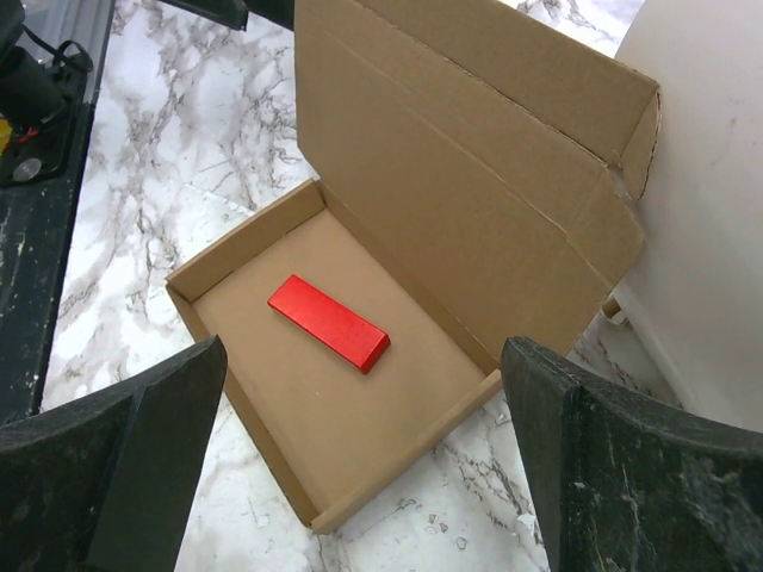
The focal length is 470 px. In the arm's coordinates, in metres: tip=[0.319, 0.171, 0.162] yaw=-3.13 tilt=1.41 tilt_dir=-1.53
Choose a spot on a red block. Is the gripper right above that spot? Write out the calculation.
Red block: pixel (316, 312)
Going straight down, the gripper lands at: (411, 444)
Gap right in the picture ≈ -0.058 m
Gap up in the picture ≈ 0.085 m
Picture right, in the arm's axes = (cos(yaw), sin(yaw)) = (cos(-3.13), sin(-3.13)) = (-1.000, -0.012)
Picture up, in the arm's axes = (-sin(yaw), cos(yaw)) = (0.012, -1.000)
Move = gap right × picture right + gap up × picture up = -0.058 × (-1.000, -0.012) + 0.085 × (0.012, -1.000) = (0.059, -0.084) m
Goal = tip + move = (0.319, 0.171) + (0.059, -0.084) = (0.378, 0.087) m
Length of the move = √(0.059² + (-0.084)²) = 0.103 m
Lined up (within 0.02 m)? 0.103 ≥ 0.02, so no
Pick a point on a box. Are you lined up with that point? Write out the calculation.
Box: pixel (478, 145)
Going straight down, the gripper lands at: (411, 444)
Gap right in the picture ≈ 0.048 m
Gap up in the picture ≈ 0.097 m
Picture right, in the arm's axes = (cos(yaw), sin(yaw)) = (cos(-3.13), sin(-3.13)) = (-1.000, -0.012)
Picture up, in the arm's axes = (-sin(yaw), cos(yaw)) = (0.012, -1.000)
Move = gap right × picture right + gap up × picture up = 0.048 × (-1.000, -0.012) + 0.097 × (0.012, -1.000) = (-0.047, -0.098) m
Goal = tip + move = (0.319, 0.171) + (-0.047, -0.098) = (0.272, 0.073) m
Length of the move = √((-0.047)² + (-0.098)²) = 0.109 m
Lined up (within 0.02 m)? 0.109 ≥ 0.02, so no
